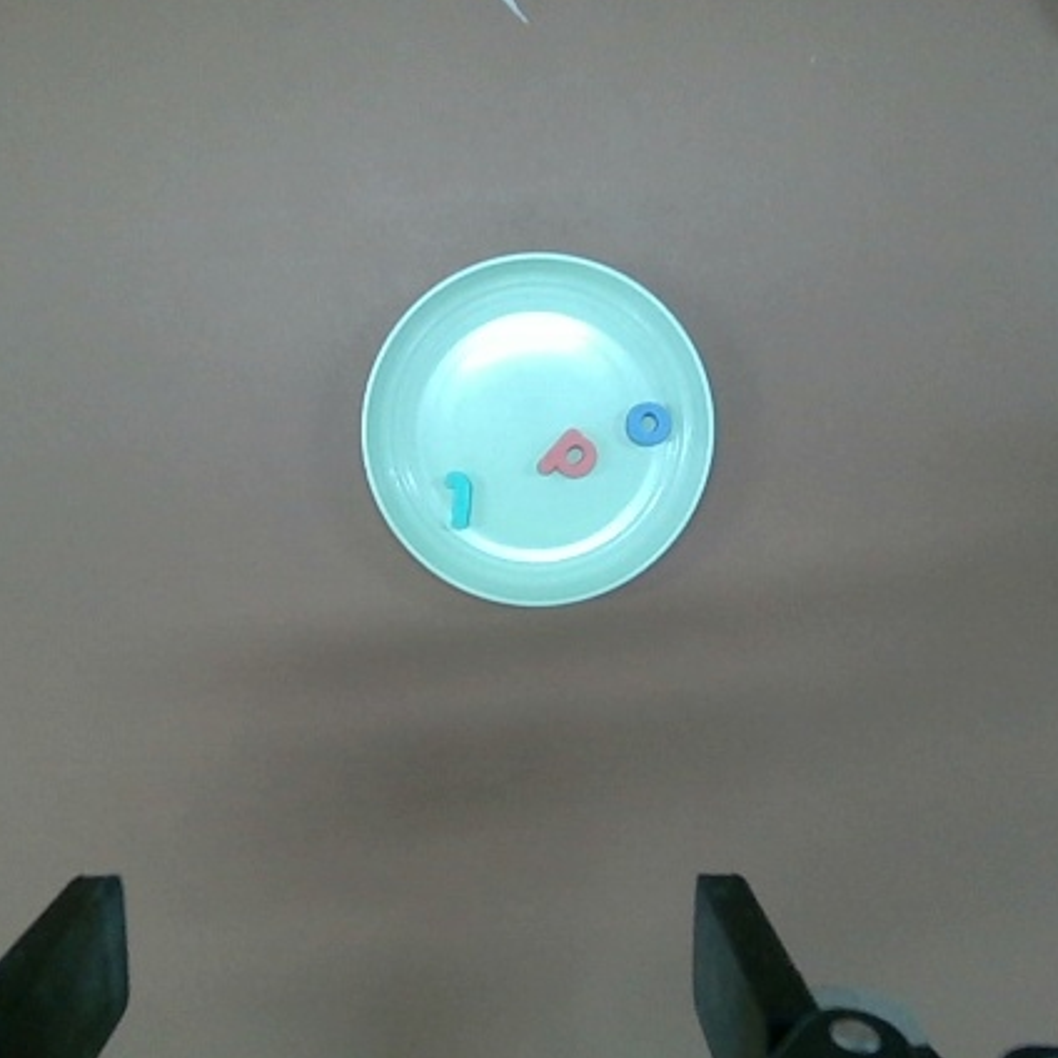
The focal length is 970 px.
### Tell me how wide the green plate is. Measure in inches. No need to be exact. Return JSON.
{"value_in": 8}

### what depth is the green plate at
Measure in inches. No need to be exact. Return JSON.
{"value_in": 22}

